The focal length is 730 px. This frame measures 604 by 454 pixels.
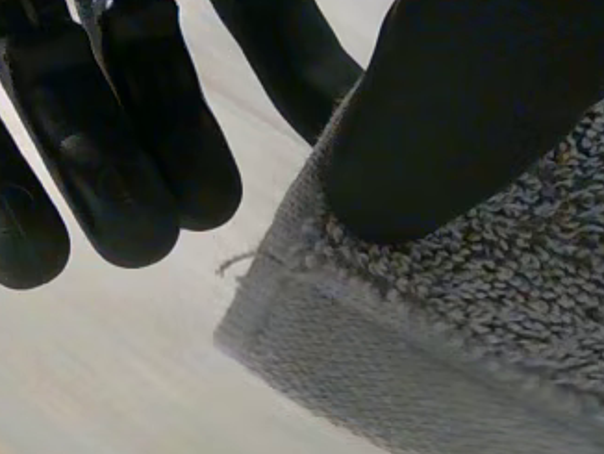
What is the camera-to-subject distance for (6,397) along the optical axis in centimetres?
52.2

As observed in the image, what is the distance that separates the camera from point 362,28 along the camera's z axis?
0.625 m

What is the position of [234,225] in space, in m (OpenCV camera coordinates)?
(-0.053, -0.001, 0.566)

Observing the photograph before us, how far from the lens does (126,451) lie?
0.507 m

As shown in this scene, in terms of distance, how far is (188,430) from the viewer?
1.679 ft

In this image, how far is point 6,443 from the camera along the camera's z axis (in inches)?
20.07

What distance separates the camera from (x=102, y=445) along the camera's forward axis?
509 mm

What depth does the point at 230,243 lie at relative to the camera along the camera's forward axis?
0.561 metres

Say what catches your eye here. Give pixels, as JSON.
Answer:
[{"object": "towel", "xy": [584, 306]}]

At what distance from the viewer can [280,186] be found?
1.892ft

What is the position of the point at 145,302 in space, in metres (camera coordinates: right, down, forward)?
(-0.120, 0.058, 0.545)
